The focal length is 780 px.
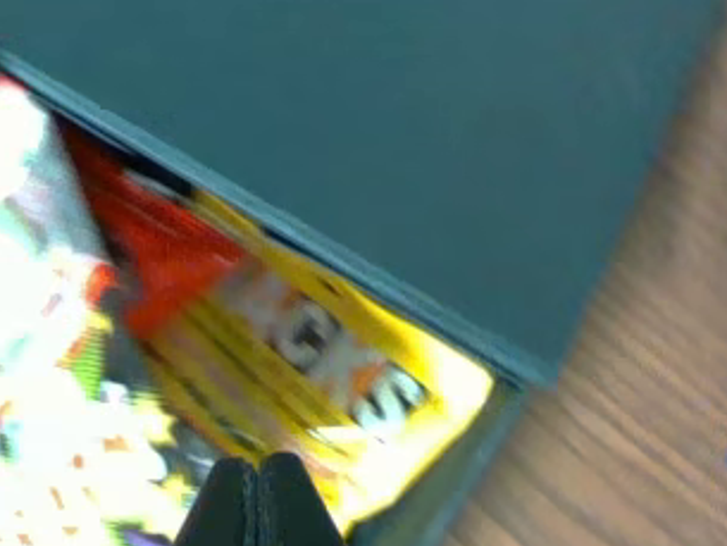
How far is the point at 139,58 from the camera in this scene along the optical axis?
0.205 m

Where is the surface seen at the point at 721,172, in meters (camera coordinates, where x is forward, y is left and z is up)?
(0.271, -0.115, 0.033)

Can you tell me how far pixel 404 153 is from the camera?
0.215m

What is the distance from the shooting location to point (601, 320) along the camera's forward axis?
0.900ft

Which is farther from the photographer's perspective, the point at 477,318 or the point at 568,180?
the point at 568,180

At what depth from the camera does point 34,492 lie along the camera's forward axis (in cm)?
22.1

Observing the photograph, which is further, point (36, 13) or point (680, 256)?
point (680, 256)

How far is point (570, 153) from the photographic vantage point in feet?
0.749

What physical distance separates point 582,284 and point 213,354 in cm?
10.3

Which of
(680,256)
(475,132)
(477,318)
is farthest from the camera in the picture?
(680,256)

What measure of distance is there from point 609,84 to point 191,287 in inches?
5.47

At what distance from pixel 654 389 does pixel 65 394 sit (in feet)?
0.624

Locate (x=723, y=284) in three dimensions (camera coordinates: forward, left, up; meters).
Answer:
(0.273, -0.116, -0.003)

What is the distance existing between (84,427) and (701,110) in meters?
0.220

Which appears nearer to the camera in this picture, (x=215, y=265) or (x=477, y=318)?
(x=477, y=318)

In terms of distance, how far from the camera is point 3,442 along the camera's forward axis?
219mm

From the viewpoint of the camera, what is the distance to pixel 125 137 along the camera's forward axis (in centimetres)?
19.7

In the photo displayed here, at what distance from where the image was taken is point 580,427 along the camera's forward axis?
0.907 feet

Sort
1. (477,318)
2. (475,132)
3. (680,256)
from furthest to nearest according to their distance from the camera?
(680,256) → (475,132) → (477,318)

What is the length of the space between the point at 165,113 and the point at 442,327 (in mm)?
91

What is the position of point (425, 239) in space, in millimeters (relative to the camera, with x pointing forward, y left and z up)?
(207, -15, 9)

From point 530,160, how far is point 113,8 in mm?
125

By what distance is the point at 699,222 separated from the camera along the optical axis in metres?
0.272
